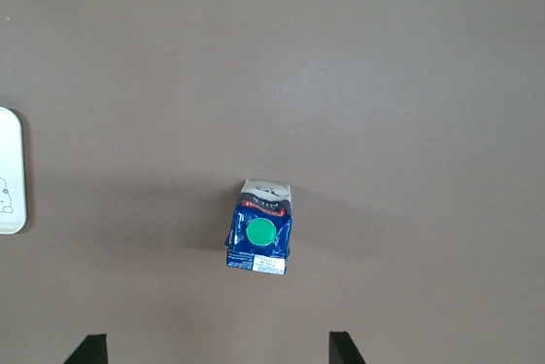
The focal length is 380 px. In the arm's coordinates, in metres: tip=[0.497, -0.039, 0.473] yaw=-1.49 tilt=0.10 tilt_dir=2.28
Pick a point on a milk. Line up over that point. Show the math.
Milk: at (259, 235)
Where the gripper would land: (252, 206)
Gap right in the picture ≈ 0.009 m
Gap up in the picture ≈ -0.029 m
Picture right, in the arm's axes = (cos(yaw), sin(yaw)) = (cos(-1.49), sin(-1.49)) = (0.081, -0.997)
Picture up, in the arm's axes = (-sin(yaw), cos(yaw)) = (0.997, 0.081)
Move = gap right · picture right + gap up · picture up = 0.009 · (0.081, -0.997) + (-0.029) · (0.997, 0.081) = (-0.028, -0.011) m
Goal = tip + move = (0.497, -0.039) + (-0.028, -0.011) = (0.469, -0.050) m
Length of the move = √((-0.028)² + (-0.011)²) = 0.030 m
Lined up before the move (within 0.02 m)? 0.030 ≥ 0.02, so no
